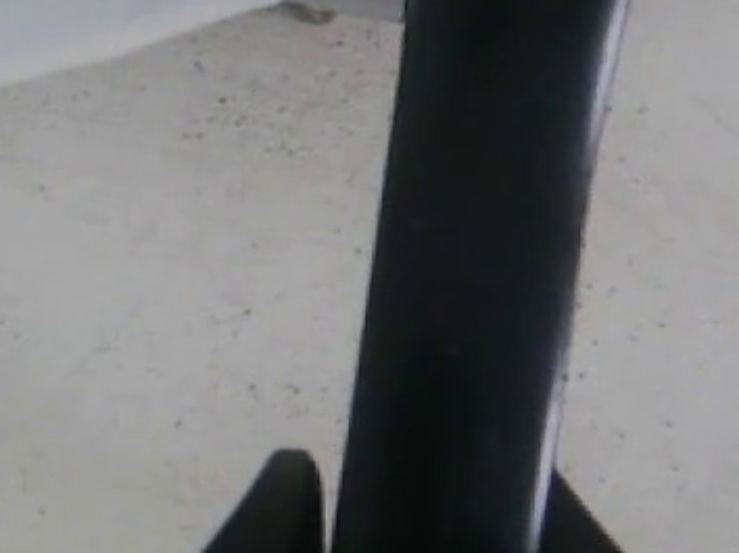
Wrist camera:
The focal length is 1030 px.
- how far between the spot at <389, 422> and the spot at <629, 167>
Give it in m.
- about 0.09 m
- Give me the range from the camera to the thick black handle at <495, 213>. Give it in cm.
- about 9 cm
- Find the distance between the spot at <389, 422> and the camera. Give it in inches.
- about 3 in
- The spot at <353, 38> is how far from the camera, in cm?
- about 16 cm
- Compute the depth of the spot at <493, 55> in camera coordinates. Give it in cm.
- about 9 cm
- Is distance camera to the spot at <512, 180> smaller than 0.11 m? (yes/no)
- yes
